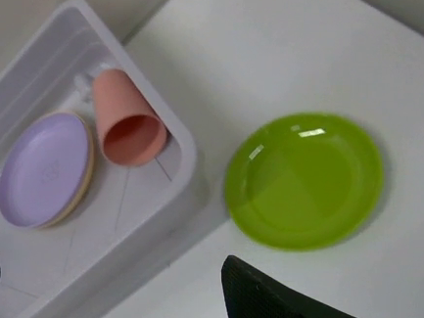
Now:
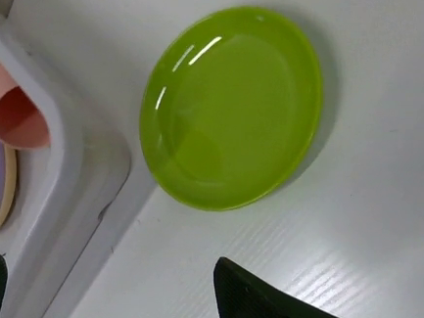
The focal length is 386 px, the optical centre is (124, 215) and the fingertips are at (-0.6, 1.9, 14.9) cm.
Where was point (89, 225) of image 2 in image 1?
[157, 239]
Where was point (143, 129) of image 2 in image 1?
[230, 172]
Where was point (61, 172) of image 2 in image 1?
[181, 189]
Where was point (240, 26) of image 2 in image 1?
[339, 127]
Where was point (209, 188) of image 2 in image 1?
[275, 231]
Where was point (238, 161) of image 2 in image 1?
[306, 217]
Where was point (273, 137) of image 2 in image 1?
[340, 207]
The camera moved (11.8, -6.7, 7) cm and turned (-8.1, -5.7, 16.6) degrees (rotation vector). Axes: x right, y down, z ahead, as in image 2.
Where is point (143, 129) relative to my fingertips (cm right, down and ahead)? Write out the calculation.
Same point in image 1: (230, 172)
Lens distortion: small
With the camera's turn undone = (230, 172) rotated by (8.1, 5.7, -16.6) degrees = (250, 77)
Shift in x = 250 - 143 = 107 px
Pixels from centre = 250 - 124 = 126 px
Depth = (focal length × move right - pixels from centre × move ahead) / shift = (386 × 11.8 - 126 × 7) / 107 = (4554.8 - 882) / 107 = 3672.8 / 107 = 34.3 cm
Right of the camera = (x - centre x) × depth / focal length = (143 - 124) × 34.3 / 386 = 1.7 cm
Down from the camera = (y - centre y) × depth / focal length = (129 - 215) × 34.3 / 386 = -7.6 cm
From the fingertips = (right, down, depth) - fingertips = (1.7, -7.6, 34.3) - (-0.6, 1.9, 14.9) = (2.3, -9.5, 19.4) cm
Would the fingertips close on that exact spot? no
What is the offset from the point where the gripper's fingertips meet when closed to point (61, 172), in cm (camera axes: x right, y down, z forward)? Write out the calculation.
Same point in image 1: (181, 189)
Lens distortion: small
With the camera's turn undone = (181, 189) rotated by (8.1, 5.7, -16.6) degrees = (204, 111)
Shift in x = 204 - 61 = 143 px
Pixels from centre = 204 - 124 = 80 px
Depth = (focal length × move right - pixels from centre × move ahead) / shift = (386 × 11.8 - 80 × 7) / 143 = (4554.8 - 560) / 143 = 3994.8 / 143 = 27.9 cm
Right of the camera = (x - centre x) × depth / focal length = (61 - 124) × 27.9 / 386 = -4.6 cm
Down from the camera = (y - centre y) × depth / focal length = (172 - 215) × 27.9 / 386 = -3.1 cm
From the fingertips = (right, down, depth) - fingertips = (-4.6, -3.1, 27.9) - (-0.6, 1.9, 14.9) = (-4.0, -5.0, 13.0) cm
Would the fingertips close on that exact spot? no
